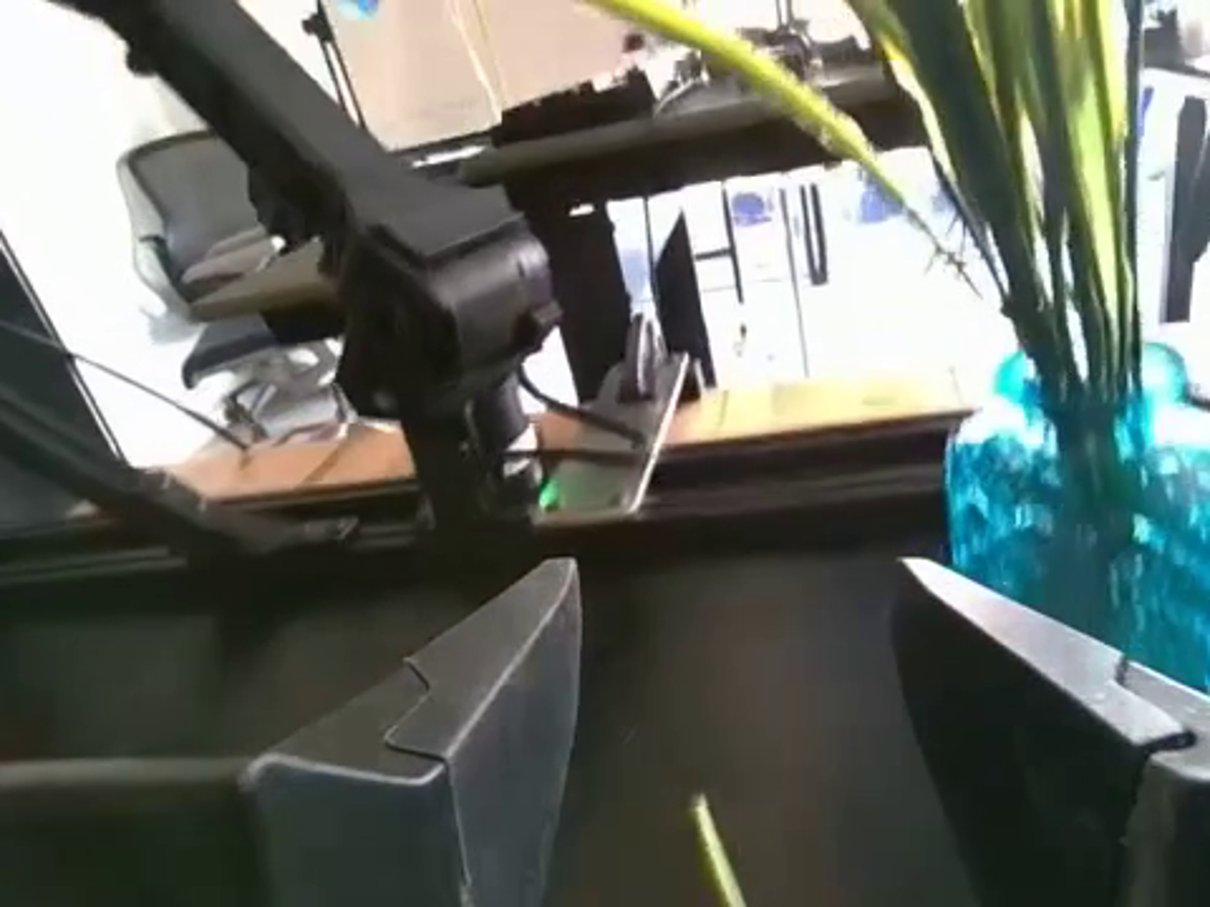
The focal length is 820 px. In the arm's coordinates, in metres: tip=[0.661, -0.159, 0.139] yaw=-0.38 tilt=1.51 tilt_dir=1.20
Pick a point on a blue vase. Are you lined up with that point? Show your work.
Blue vase: pixel (1095, 495)
Spot straight below the gripper: below the image
Gap right in the image ≈ 0.064 m
Gap up in the image ≈ 0.042 m
Image right, in the arm's axes = (cos(yaw), sin(yaw)) = (cos(-0.38), sin(-0.38)) = (0.929, -0.371)
Image up, in the arm's axes = (-sin(yaw), cos(yaw)) = (0.371, 0.929)
Move = gap right × image right + gap up × image up = 0.064 × (0.929, -0.371) + 0.042 × (0.371, 0.929) = (0.075, 0.015) m
New position = tip + move = (0.661, -0.159) + (0.075, 0.015) = (0.736, -0.144) m
Distance to move = √(0.075² + 0.015²) = 0.076 m
Lined up (within 0.02 m)? 0.076 ≥ 0.02, so no
